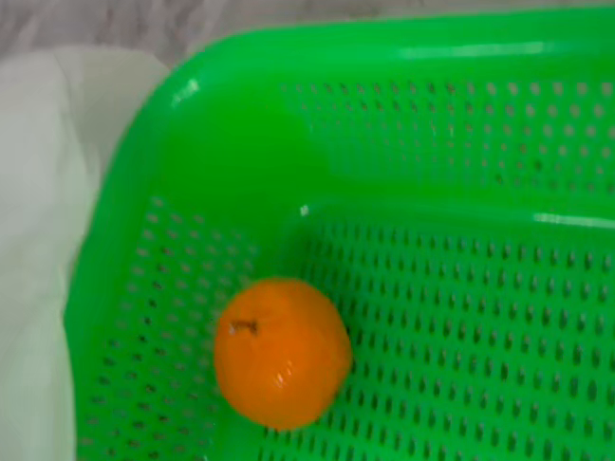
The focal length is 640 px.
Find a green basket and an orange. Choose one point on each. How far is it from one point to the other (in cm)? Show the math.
Green basket: at (602, 211), depth ≈ 25.5 cm
Orange: at (279, 338), depth ≈ 26.1 cm
Offset in the image plane ≈ 13.9 cm
Depth offset = 26.1 - 25.5 = 0.6 cm
Distance = sqrt(offset in the image plane^2 + depth offset^2) = sqrt(13.9^2 + 0.6^2) = 13.9 cm
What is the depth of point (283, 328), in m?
0.26
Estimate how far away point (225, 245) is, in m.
0.30
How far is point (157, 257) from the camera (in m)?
0.27
